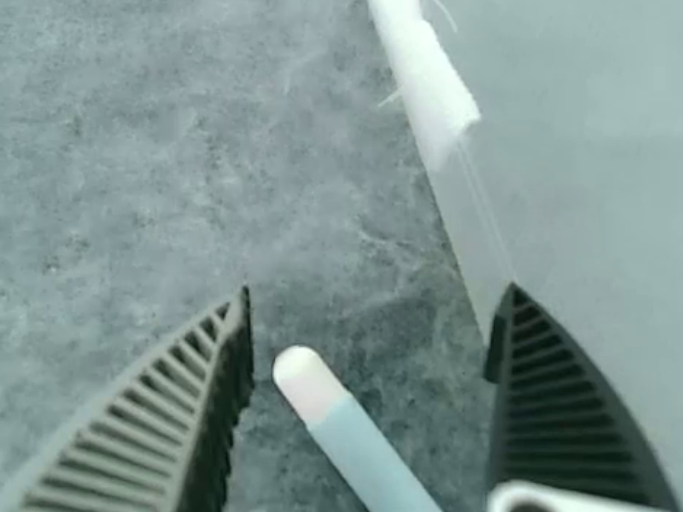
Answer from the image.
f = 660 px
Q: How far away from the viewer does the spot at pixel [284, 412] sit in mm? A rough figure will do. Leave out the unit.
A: 148
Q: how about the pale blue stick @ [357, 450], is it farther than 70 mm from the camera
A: yes
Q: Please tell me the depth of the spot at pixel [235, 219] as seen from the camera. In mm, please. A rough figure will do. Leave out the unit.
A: 154
